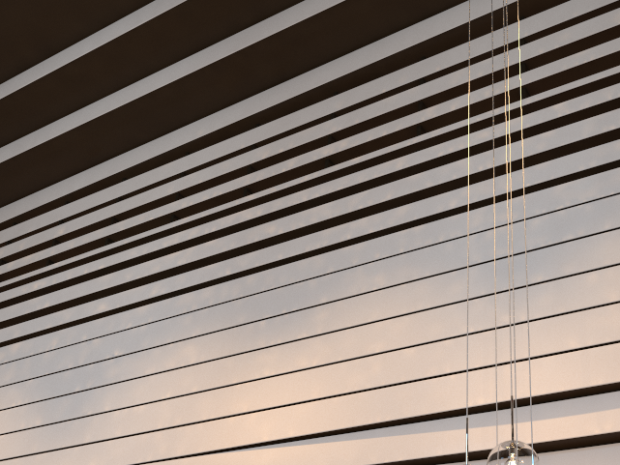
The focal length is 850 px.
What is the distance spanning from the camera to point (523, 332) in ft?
11.7

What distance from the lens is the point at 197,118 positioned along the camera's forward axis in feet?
19.6

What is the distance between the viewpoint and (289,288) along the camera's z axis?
4501 millimetres

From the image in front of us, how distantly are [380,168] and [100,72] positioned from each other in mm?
2347

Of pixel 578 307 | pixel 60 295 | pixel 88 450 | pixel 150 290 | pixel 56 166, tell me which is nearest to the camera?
pixel 578 307

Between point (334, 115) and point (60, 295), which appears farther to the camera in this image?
point (60, 295)

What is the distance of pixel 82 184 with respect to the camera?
6.42 meters

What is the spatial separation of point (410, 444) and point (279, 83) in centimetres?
283

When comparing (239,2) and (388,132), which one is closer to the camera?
(388,132)

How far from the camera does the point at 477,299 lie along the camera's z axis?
12.4ft

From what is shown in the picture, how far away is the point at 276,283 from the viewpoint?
4.58 meters

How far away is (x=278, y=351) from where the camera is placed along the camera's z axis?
4.29 meters

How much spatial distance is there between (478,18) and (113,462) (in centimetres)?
313

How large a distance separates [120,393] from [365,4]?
2.62 metres

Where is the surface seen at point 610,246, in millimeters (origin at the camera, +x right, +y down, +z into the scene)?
(1257, 56, 3570)

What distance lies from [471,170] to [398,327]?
2.90ft

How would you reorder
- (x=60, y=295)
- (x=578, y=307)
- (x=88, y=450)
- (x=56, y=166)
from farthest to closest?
(x=56, y=166), (x=60, y=295), (x=88, y=450), (x=578, y=307)

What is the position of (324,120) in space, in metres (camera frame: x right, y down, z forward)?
(0.09, -0.67, 5.35)

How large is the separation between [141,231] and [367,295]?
7.26 ft

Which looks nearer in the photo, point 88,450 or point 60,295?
point 88,450

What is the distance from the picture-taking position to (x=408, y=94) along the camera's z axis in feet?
16.3

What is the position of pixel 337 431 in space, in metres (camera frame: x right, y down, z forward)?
(0.12, 0.91, 3.84)

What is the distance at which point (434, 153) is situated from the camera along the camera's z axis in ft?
14.6
